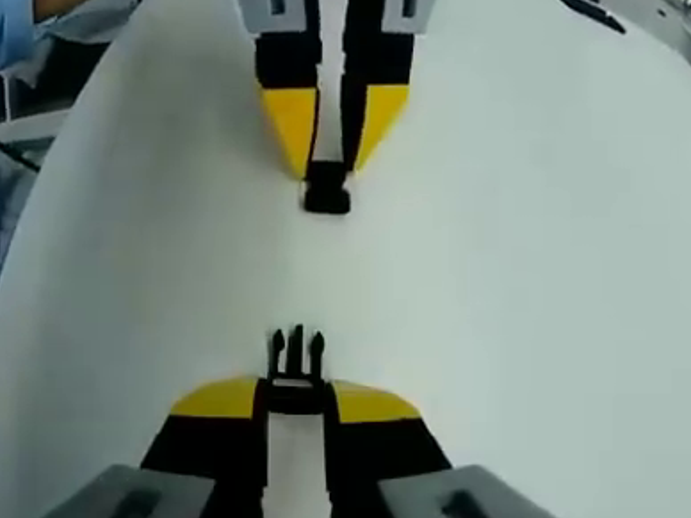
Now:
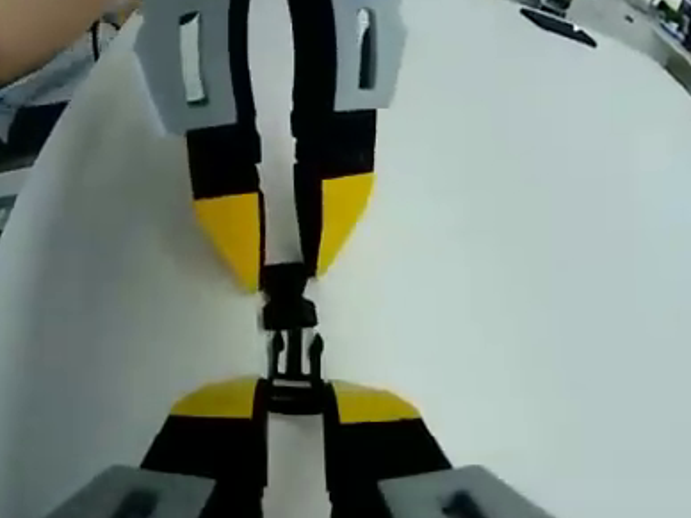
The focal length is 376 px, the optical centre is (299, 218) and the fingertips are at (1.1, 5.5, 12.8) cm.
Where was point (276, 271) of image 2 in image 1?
[320, 165]
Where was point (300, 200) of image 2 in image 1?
[344, 105]
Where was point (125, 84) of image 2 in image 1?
[184, 11]
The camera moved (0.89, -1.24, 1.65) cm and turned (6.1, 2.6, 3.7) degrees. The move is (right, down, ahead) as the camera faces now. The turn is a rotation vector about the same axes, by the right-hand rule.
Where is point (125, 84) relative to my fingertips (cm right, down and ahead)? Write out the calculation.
Match in image 1: (184, 11)
Lens distortion: too large to triangulate
Depth ≈ 25.2 cm
Right of the camera ≈ -13.3 cm
Down from the camera ≈ -10.3 cm
From the fingertips = (right, down, depth) - fingertips = (-13.3, -10.3, 25.2) - (1.1, 5.5, 12.8) = (-14.4, -15.8, 12.4) cm
Would closing now pinch that exact spot? no
